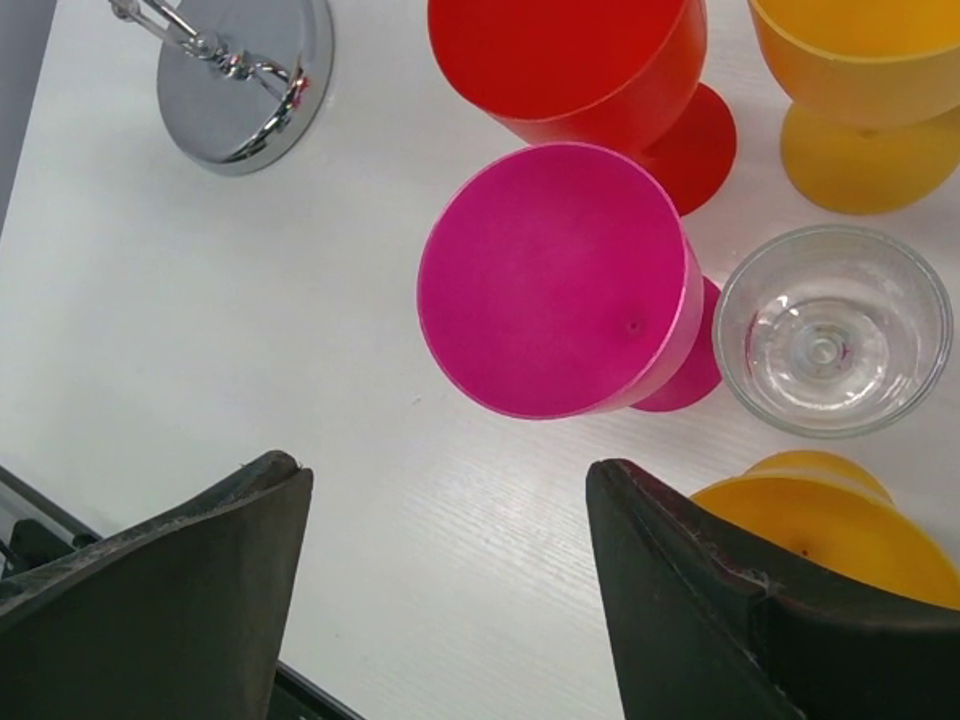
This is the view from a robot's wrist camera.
### Is the straight-line distance from the robot's fingertips to the yellow goblet at <883, 65> more than 30 centimetres? Reply YES or NO.
NO

### If the yellow goblet at <883, 65> were picked up and set down at the pink cup at <565, 294>, which way would it have moved across the image: left or right?
left

### Is the red cup at <580, 68> offset to the right relative to the end effector? Reply YES or NO.
YES

### Assess: does a 6.8 centimetres forward motion of the gripper leave the fingertips short of the red cup at <580, 68>? Reply YES or NO.
YES

